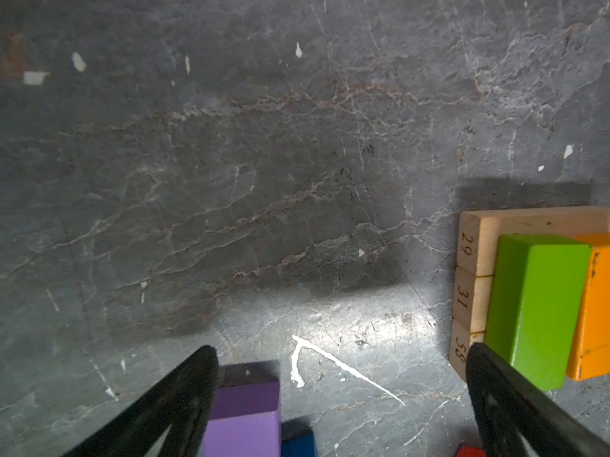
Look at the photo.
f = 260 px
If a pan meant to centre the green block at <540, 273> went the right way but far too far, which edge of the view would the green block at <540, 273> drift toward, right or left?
left
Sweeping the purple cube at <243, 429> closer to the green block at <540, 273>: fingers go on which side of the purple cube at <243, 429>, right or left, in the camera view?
left
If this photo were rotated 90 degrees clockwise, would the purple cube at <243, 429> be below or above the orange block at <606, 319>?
above
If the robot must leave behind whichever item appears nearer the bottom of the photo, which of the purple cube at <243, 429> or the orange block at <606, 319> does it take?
the orange block
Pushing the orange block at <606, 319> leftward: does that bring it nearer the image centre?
yes
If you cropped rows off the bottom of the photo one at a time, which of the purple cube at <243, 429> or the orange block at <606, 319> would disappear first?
the purple cube
